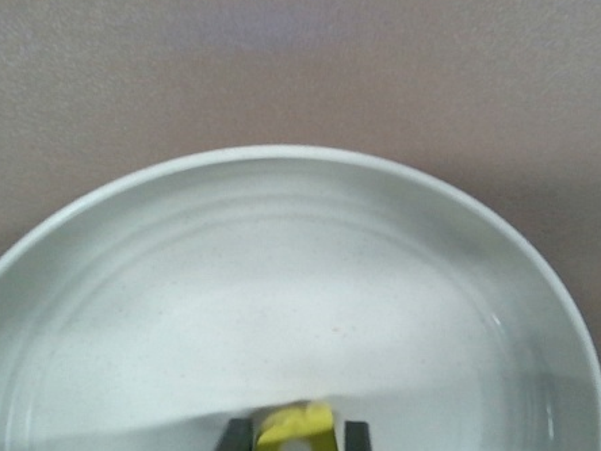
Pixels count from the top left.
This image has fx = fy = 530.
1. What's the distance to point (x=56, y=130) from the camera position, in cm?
15.3 cm.
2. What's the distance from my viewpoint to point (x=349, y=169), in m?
0.138 m.
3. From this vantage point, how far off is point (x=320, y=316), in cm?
16.0 cm.
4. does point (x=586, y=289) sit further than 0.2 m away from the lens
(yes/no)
No.
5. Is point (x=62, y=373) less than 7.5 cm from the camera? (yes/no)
No.
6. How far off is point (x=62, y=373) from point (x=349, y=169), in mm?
101 mm.
